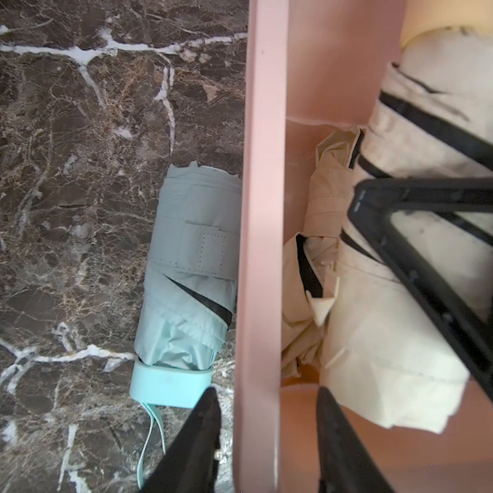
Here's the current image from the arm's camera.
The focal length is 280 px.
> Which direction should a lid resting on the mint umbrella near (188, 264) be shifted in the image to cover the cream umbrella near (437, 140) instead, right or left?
right
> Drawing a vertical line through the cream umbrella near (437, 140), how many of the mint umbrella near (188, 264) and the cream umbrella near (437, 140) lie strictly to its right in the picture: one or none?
none
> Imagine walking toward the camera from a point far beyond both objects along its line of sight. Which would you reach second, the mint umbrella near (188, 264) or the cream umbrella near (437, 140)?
the cream umbrella
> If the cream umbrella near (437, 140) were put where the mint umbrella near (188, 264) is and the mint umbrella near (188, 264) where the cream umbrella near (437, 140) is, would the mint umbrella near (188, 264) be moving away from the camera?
no
